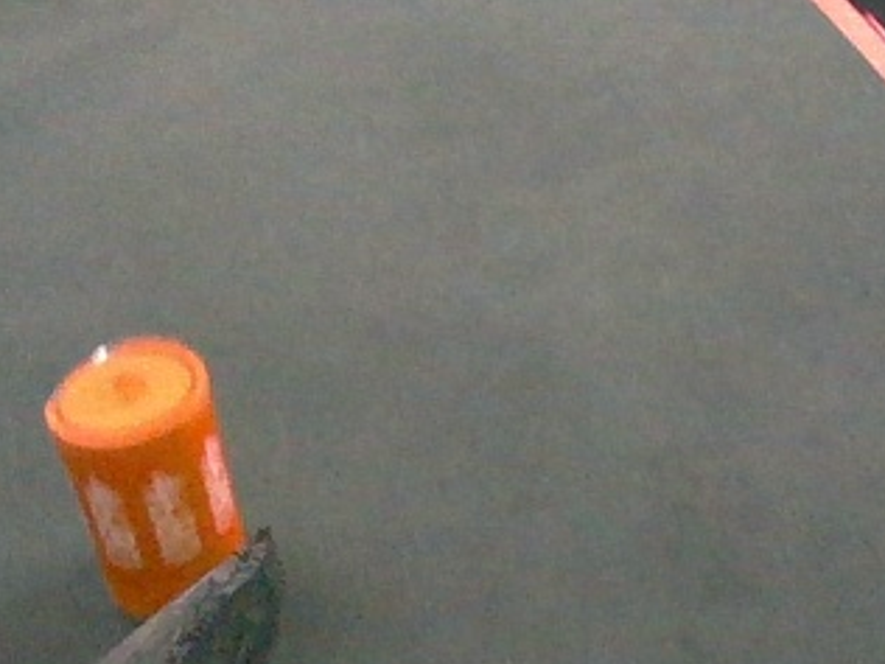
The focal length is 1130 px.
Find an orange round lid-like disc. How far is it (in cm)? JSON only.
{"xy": [133, 393], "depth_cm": 32.1}
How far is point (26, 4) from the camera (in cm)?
80.7
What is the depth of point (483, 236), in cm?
56.3
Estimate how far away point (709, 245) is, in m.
0.566
